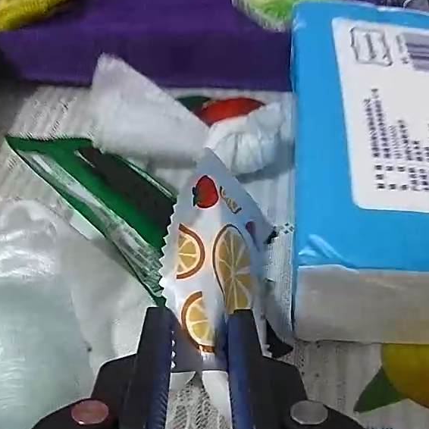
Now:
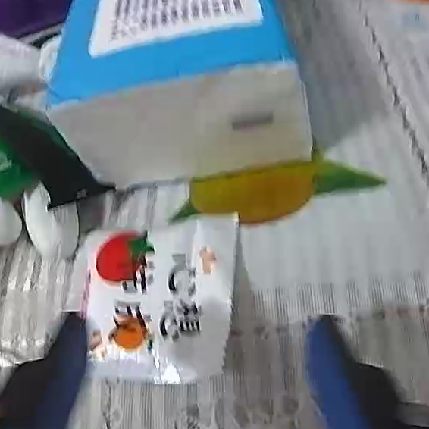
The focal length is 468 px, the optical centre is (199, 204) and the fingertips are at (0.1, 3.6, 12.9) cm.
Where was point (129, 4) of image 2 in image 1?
[387, 144]
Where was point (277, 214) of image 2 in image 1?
out of view
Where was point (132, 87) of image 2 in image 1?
[411, 269]
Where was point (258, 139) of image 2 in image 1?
out of view
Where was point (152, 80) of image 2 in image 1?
out of view
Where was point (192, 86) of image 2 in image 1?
out of view
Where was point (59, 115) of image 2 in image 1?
[312, 274]
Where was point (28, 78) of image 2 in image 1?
[184, 154]
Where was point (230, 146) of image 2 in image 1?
out of view
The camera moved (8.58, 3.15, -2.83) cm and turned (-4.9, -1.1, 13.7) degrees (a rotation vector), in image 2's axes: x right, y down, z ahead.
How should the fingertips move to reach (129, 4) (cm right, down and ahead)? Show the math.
Same point in image 1: (387, 144)
Lens distortion: significant, but it mostly cancels in the depth
Corrected for the turn = (387, 144) rotated by (4.9, 1.1, -13.7) degrees = (376, 57)
Disparity in x = 376 - 129 = 247 px
Pixels from centre = 376 - 199 = 177 px
Depth = (focal length * move right - pixels from centre * move ahead) / disparity = (468 * 8.58 - 177 * (-2.83)) / 247 = (4015.44 - (-500.91)) / 247 = 4516.35 / 247 = 18.3 cm
Right of the camera ≈ -2.9 cm
Down from the camera ≈ -8.4 cm
Offset = (right, down, depth) - fingertips = (-2.9, -8.4, 18.3) - (0.1, 3.6, 12.9) = (-3.0, -12.0, 5.4) cm
Between the fingers? no
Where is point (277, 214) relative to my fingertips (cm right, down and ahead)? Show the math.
Same point in image 1: out of view, so can't triangulate
Estimated depth ≈ 17.2 cm
Right of the camera = (x - centre x) * depth / focal length = (277 - 199) * 17.2 / 468 = 2.9 cm
Down from the camera = (y - centre y) * depth / focal length = (214 - 204) * 17.2 / 468 = 0.4 cm
Offset = (right, down, depth) - fingertips = (2.9, 0.4, 17.2) - (0.1, 3.6, 12.9) = (2.8, -3.2, 4.3) cm
Between the fingers? no
